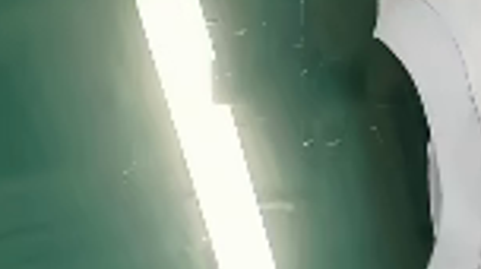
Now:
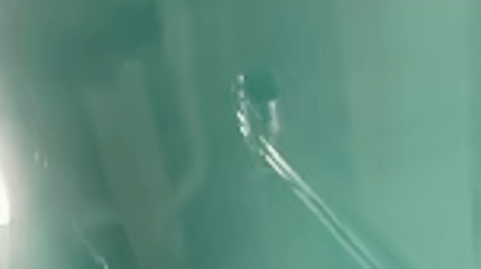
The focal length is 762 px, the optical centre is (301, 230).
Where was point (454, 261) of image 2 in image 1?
out of view
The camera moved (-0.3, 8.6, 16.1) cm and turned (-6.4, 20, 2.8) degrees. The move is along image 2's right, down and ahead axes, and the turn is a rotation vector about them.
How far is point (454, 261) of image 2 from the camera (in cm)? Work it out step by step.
In image 1: out of view, so can't triangulate
Depth ≈ 36.8 cm
